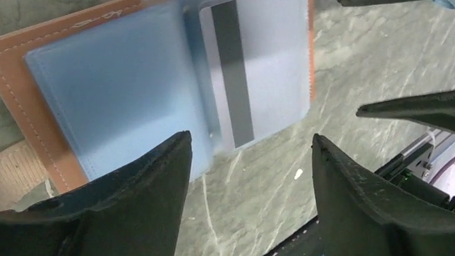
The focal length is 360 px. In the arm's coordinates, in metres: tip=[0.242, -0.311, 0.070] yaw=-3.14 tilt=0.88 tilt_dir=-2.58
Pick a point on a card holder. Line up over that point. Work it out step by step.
Card holder: at (187, 56)
Going straight down, the gripper lands at: (193, 106)
Gap right in the image ~ -0.001 m
Gap up in the image ~ 0.026 m
Image right, in the arm's axes = (cos(yaw), sin(yaw)) = (cos(-3.14), sin(-3.14)) = (-1.000, -0.002)
Image up, in the arm's axes = (-sin(yaw), cos(yaw)) = (0.002, -1.000)
Move = gap right * image right + gap up * image up = -0.001 * (-1.000, -0.002) + 0.026 * (0.002, -1.000) = (0.001, -0.026) m
New position = tip + move = (0.242, -0.311) + (0.001, -0.026) = (0.243, -0.337) m
Length of the move = sqrt(0.001**2 + (-0.026)**2) = 0.026 m
Lined up already (within 0.02 m)? 0.026 >= 0.02, so no
